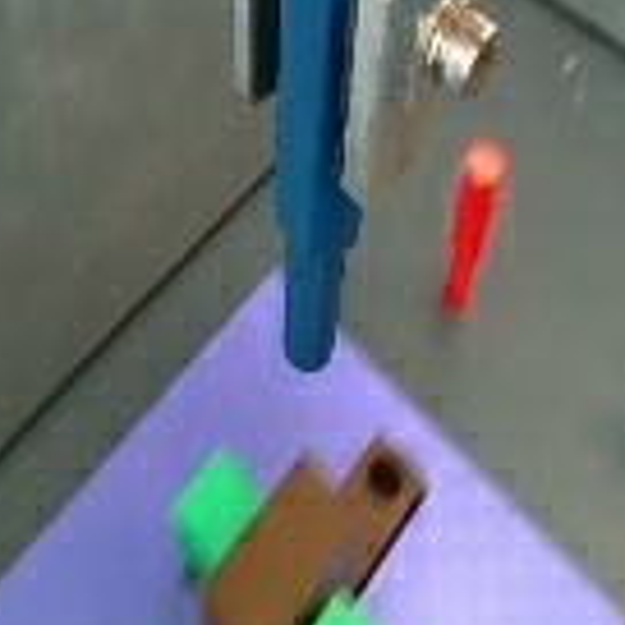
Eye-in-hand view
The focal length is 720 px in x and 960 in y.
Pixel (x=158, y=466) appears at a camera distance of 378 millimetres.
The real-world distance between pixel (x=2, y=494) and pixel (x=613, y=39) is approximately 539 millimetres.
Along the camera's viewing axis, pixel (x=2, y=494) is 427 millimetres out.
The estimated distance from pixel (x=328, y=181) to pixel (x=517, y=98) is 464 millimetres.
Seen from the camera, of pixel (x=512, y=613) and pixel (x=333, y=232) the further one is pixel (x=512, y=613).
